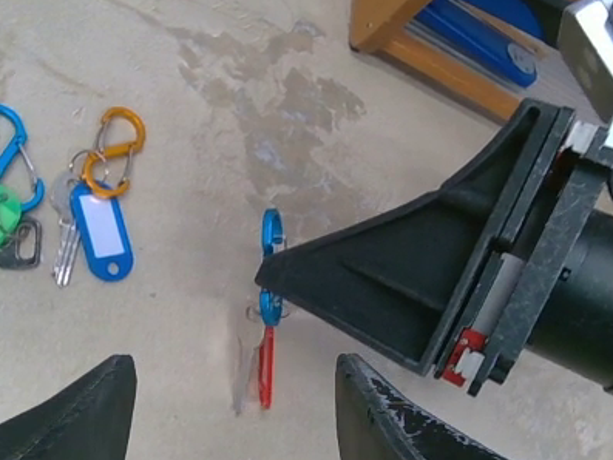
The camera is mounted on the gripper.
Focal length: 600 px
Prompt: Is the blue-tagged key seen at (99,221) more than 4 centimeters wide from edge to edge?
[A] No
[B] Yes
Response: A

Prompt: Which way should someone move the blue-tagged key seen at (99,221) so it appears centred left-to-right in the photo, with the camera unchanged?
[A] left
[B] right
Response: B

